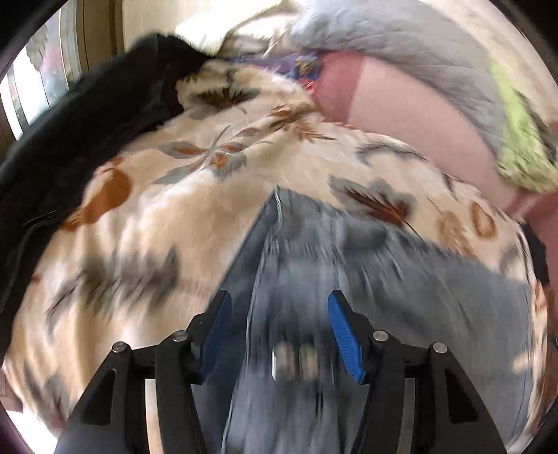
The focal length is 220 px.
**Question:** Depth reading at the cream leaf-patterned blanket located at (209, 196)?
A) 91 millimeters B) 194 millimeters
**Answer:** B

**Question:** the depth at the spot at pixel (355, 260)?
A) 106 millimeters B) 191 millimeters
**Answer:** B

**Question:** Next: the spot at pixel (450, 317) or the spot at pixel (293, 380), which is closer to the camera?
A) the spot at pixel (450, 317) B) the spot at pixel (293, 380)
**Answer:** B

**Question:** How far does the camera sit from the spot at pixel (400, 256)?
A) 104 millimeters B) 53 millimeters C) 207 millimeters D) 27 millimeters
**Answer:** C

**Question:** I'm trying to figure out if the spot at pixel (441, 206) or the spot at pixel (125, 139) is closer to the camera. Which?
A) the spot at pixel (441, 206) B) the spot at pixel (125, 139)
**Answer:** B

**Question:** Give me the range from the camera to the spot at pixel (409, 102).
A) 2731 millimeters B) 337 millimeters C) 678 millimeters D) 1360 millimeters
**Answer:** B

**Question:** How far does the cream leaf-patterned blanket located at (209, 196) sit from the spot at pixel (450, 317)?
A) 475 millimeters B) 300 millimeters
**Answer:** B

